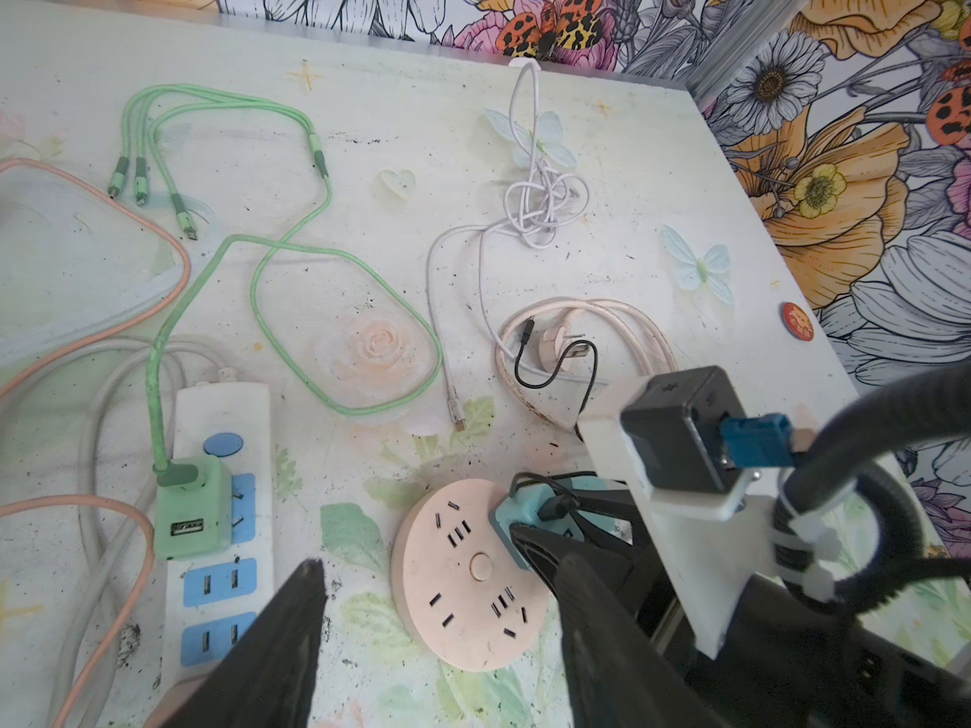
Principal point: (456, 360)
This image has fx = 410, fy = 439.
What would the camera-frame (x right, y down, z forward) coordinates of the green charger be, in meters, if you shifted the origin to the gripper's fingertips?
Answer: (-0.111, 0.014, 0.087)
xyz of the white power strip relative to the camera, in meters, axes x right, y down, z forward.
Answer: (-0.131, 0.033, 0.240)
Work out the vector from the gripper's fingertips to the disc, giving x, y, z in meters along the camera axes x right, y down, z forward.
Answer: (0.011, 0.103, 0.146)
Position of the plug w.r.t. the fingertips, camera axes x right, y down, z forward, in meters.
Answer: (0.047, 0.032, 0.139)
